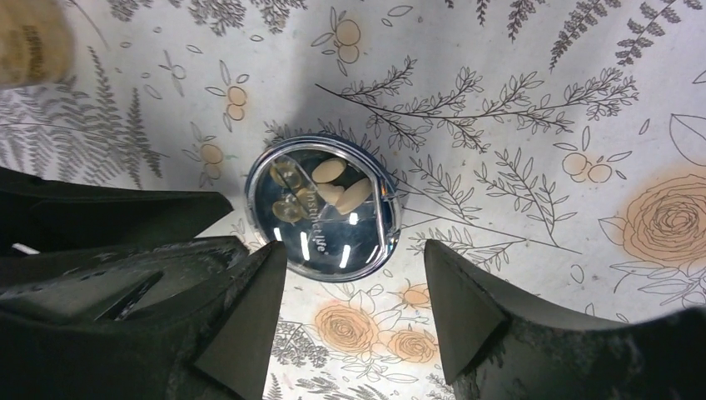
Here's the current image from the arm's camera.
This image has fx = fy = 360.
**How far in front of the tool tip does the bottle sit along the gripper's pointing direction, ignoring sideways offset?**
~8.3 cm.

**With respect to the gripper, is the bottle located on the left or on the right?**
Left.

